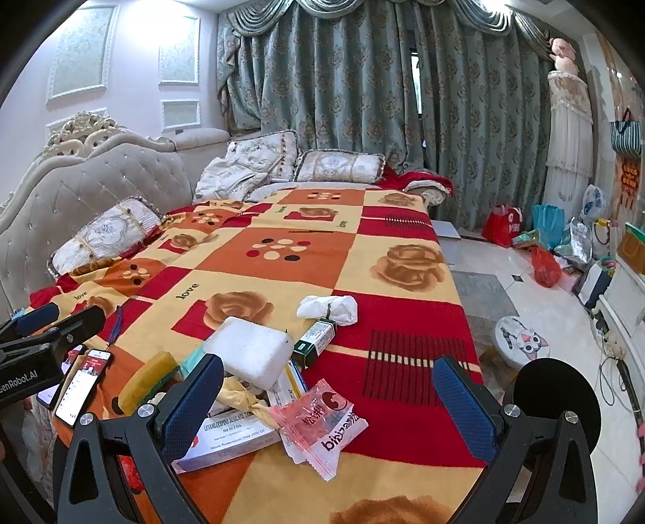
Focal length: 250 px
Of the white medicine box located at (229, 440) and the cat stool located at (520, 341), which sits deeper in the scene?
the cat stool

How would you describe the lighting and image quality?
Brightly lit and mostly sharp

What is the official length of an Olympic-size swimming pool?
An Olympic-size swimming pool is 50 metres long.

Next, the distance between the crumpled white tissue located at (344, 310) and point (380, 151). Use cm.
175.8 cm

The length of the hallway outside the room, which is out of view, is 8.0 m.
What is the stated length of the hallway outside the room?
The stated length of the hallway is 8.0 m.

How much more remote from the camera is the crumpled white tissue located at (344, 310) than the green box located at (315, 342), in cm?
5.1 cm

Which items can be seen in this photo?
The photo shows a bed with a patterned cover, pillows, phones, a pink wrapper, a small green box, a white sponge-like block, curtains, bags and a small round stool.

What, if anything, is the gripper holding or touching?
The gripper does not appear to be holding anything.

